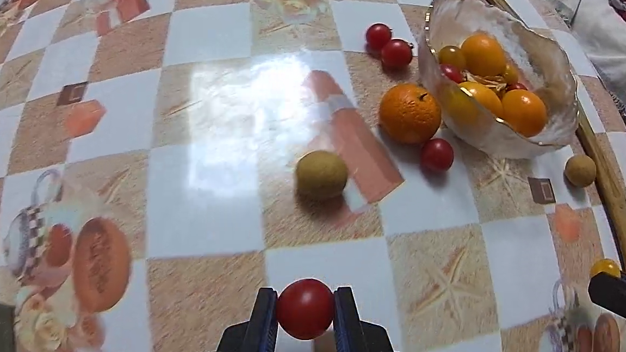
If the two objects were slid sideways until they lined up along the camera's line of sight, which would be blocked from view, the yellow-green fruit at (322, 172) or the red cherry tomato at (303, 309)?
the yellow-green fruit
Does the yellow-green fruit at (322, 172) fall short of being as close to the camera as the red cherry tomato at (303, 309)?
yes
